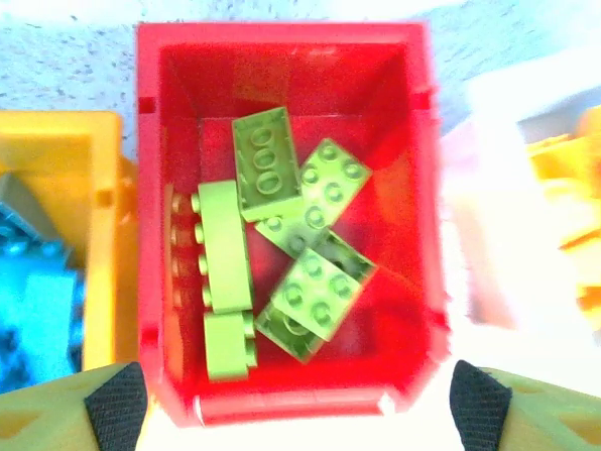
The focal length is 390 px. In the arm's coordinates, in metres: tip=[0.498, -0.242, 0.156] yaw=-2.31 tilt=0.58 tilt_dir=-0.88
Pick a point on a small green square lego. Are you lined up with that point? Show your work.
Small green square lego: at (317, 293)
Where the gripper would land: (279, 329)
Offset right in the image ~ 0.016 m
Offset up in the image ~ 0.019 m
Image right, in the arm's axes = (cos(yaw), sin(yaw)) = (cos(-2.31), sin(-2.31)) = (-0.674, -0.739)
Image up, in the arm's axes = (-sin(yaw), cos(yaw)) = (0.739, -0.674)
Move = offset right * image right + offset up * image up = 0.016 * (-0.674, -0.739) + 0.019 * (0.739, -0.674) = (0.003, -0.025) m
Target = tip + move = (0.498, -0.242) + (0.003, -0.025) = (0.501, -0.267) m
Length of the move = sqrt(0.003**2 + (-0.025)**2) = 0.025 m
Lined up (within 0.02 m)? 0.025 >= 0.02, so no
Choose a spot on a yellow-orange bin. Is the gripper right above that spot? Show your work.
Yellow-orange bin: at (66, 155)
Where the gripper would land: (279, 329)
Offset right in the image ~ -0.100 m
Offset up in the image ~ 0.081 m
Image right, in the arm's axes = (cos(yaw), sin(yaw)) = (cos(-2.31), sin(-2.31)) = (-0.674, -0.739)
Image up, in the arm's axes = (-sin(yaw), cos(yaw)) = (0.739, -0.674)
Move = offset right * image right + offset up * image up = -0.100 * (-0.674, -0.739) + 0.081 * (0.739, -0.674) = (0.127, 0.019) m
Target = tip + move = (0.498, -0.242) + (0.127, 0.019) = (0.625, -0.223) m
Length of the move = sqrt(0.127**2 + 0.019**2) = 0.128 m
Lined up (within 0.02 m)? 0.128 >= 0.02, so no
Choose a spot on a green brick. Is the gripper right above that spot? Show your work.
Green brick: at (265, 151)
Where the gripper would land: (279, 329)
Offset right in the image ~ -0.009 m
Offset up in the image ~ 0.093 m
Image right, in the arm's axes = (cos(yaw), sin(yaw)) = (cos(-2.31), sin(-2.31)) = (-0.674, -0.739)
Image up, in the arm's axes = (-sin(yaw), cos(yaw)) = (0.739, -0.674)
Move = offset right * image right + offset up * image up = -0.009 * (-0.674, -0.739) + 0.093 * (0.739, -0.674) = (0.075, -0.056) m
Target = tip + move = (0.498, -0.242) + (0.075, -0.056) = (0.573, -0.298) m
Length of the move = sqrt(0.075**2 + (-0.056)**2) = 0.094 m
Lined up (within 0.02 m)? 0.094 >= 0.02, so no
